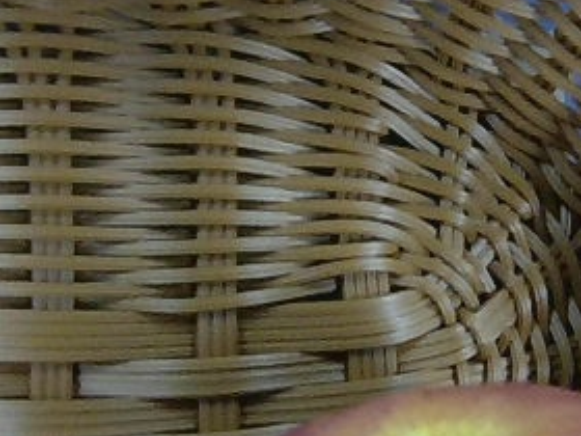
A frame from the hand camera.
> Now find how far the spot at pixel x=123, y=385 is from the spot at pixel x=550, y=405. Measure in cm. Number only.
9.0
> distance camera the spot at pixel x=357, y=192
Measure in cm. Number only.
21.3
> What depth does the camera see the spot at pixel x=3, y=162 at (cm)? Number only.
20.7
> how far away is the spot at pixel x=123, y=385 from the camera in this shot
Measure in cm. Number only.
20.5
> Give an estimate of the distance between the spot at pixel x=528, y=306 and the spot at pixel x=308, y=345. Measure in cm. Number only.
5.2
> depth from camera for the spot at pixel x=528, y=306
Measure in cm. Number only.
21.7
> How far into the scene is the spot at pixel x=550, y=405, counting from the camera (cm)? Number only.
16.5
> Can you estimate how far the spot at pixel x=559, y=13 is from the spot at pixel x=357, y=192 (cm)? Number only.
5.7
